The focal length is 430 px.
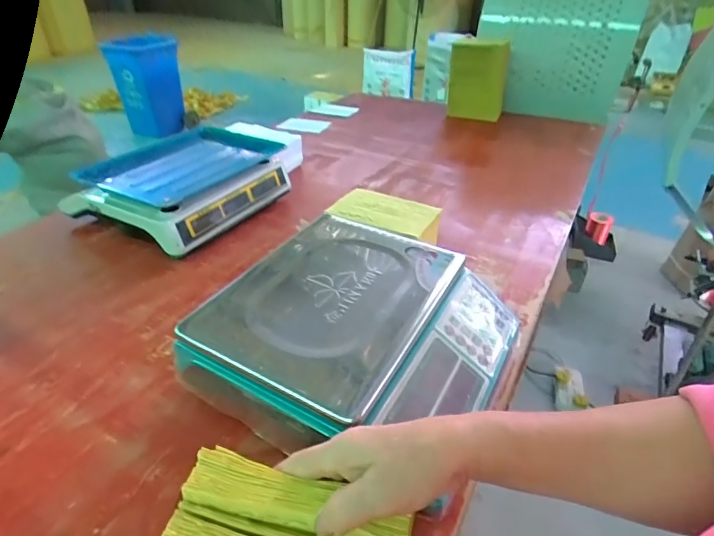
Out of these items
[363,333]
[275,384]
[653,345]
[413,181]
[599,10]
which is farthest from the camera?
[653,345]

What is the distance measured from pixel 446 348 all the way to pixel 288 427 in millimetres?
190

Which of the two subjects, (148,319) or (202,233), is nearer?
(148,319)

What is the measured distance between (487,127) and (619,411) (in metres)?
1.109

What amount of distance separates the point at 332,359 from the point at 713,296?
63.06 inches

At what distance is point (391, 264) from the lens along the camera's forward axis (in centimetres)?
55.0

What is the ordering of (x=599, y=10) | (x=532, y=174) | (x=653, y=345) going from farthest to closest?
(x=653, y=345), (x=599, y=10), (x=532, y=174)

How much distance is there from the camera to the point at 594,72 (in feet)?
4.504

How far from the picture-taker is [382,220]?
64.4cm

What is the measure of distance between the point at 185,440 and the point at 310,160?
0.746m

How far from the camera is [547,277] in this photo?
2.276ft

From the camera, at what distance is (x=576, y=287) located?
6.242 ft

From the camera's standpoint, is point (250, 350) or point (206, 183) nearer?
point (250, 350)

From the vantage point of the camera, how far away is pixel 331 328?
1.506 feet

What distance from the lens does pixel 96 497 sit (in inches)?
16.34

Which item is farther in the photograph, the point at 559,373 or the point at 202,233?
the point at 559,373

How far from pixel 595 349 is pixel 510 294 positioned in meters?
1.342

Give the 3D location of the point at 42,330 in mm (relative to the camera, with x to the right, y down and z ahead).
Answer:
(-424, 85, 583)

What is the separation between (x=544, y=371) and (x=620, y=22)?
1206 millimetres

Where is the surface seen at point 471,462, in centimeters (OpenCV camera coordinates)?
(7.5, 12.8, 28.5)

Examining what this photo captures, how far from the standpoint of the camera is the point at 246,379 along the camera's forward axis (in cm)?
42.3

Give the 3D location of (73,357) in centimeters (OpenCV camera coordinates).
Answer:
(-36.1, 11.4, 54.9)

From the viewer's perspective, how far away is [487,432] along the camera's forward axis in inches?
11.64
